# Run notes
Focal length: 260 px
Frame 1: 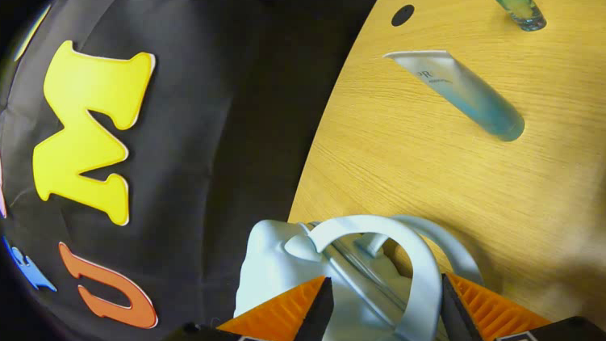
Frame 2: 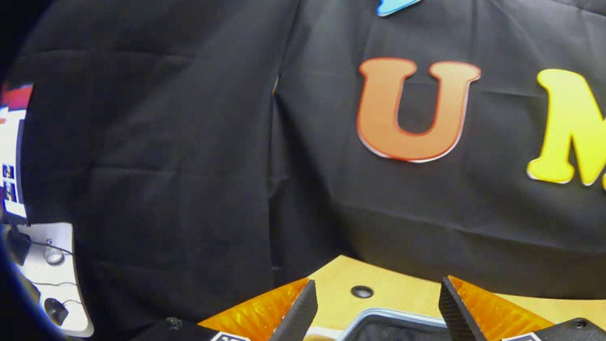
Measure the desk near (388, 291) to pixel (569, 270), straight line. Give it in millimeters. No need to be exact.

~456 millimetres

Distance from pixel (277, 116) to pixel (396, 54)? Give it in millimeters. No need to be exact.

About 380 millimetres apart.

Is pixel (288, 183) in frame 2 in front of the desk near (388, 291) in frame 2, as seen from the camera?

No.

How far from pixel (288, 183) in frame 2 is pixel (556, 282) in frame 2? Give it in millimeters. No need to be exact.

That's roughly 792 millimetres.

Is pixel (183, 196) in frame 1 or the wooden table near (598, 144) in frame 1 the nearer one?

The wooden table near (598, 144) in frame 1, by the look of it.

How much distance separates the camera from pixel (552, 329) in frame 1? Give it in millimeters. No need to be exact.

Pixel (552, 329) in frame 1 sits about 38 millimetres away.

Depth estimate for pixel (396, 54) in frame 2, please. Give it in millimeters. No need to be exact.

Approximately 561 millimetres.

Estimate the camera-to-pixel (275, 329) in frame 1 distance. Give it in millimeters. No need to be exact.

Depth: 85 millimetres.

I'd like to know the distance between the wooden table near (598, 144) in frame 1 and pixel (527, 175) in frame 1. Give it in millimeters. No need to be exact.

I'd say 72 millimetres.

